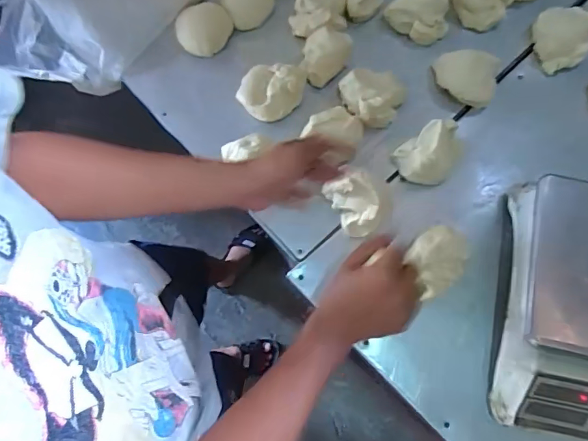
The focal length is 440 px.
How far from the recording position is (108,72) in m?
0.775

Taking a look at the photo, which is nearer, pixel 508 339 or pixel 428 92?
pixel 508 339

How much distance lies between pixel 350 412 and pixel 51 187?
1156mm

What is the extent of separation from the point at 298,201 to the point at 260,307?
2.670ft

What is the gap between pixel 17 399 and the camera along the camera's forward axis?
23.9 cm

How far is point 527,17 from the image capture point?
2.473ft

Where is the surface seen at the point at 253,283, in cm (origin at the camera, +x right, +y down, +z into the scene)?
(-13.4, 20.6, 144.9)

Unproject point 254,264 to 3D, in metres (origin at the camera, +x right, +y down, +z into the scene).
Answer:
(-0.130, 0.145, 1.460)

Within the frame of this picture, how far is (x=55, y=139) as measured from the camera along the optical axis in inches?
17.06

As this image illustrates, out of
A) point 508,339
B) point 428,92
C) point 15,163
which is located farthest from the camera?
point 428,92

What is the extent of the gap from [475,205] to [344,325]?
348 mm

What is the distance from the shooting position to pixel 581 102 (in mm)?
724

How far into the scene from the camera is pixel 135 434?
0.351m

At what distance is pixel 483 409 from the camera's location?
2.003 ft

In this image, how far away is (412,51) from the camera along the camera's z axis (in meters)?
0.765

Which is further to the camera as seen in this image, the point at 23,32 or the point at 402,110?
the point at 23,32

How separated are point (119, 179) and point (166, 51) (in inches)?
17.08

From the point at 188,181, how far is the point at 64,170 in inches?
4.73

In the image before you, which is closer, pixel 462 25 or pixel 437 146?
pixel 437 146

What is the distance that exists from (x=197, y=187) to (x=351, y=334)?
0.733 feet

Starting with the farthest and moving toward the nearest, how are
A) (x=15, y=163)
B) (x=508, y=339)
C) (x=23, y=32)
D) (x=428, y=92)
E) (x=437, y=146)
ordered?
1. (x=23, y=32)
2. (x=428, y=92)
3. (x=437, y=146)
4. (x=508, y=339)
5. (x=15, y=163)

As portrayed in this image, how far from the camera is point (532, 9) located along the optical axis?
0.757 m

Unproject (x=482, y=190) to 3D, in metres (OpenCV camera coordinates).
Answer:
(0.290, -0.047, 0.679)
